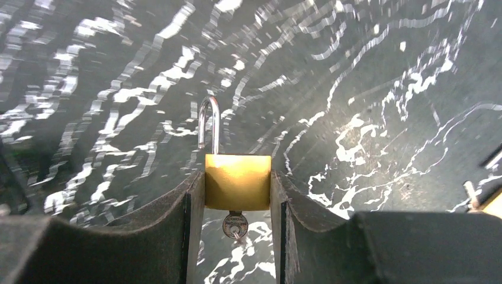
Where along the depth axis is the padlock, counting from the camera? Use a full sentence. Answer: Along the camera's viewing axis, the padlock is 6 inches out.
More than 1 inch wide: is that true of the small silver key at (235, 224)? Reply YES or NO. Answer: NO
